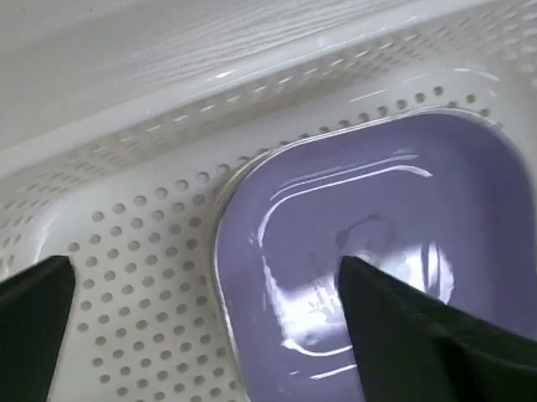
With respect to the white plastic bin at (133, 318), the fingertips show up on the right side of the frame.
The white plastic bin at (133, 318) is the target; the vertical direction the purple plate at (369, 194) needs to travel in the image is down.
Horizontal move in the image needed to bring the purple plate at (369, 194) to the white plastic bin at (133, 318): left.
